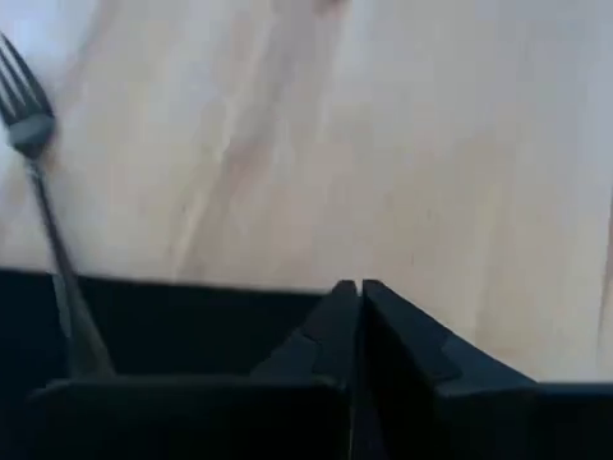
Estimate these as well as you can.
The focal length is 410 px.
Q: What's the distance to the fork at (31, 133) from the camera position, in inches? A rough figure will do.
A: I'd estimate 9 inches.
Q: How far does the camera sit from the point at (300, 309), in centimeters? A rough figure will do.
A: The camera is 17 centimeters from the point at (300, 309).
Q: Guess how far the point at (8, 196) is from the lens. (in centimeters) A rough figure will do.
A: It's roughly 21 centimeters from the lens.
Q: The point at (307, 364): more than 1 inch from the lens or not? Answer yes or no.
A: Yes
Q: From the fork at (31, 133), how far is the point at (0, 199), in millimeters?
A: About 38 millimeters.
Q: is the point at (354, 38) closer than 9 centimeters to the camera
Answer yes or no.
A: No
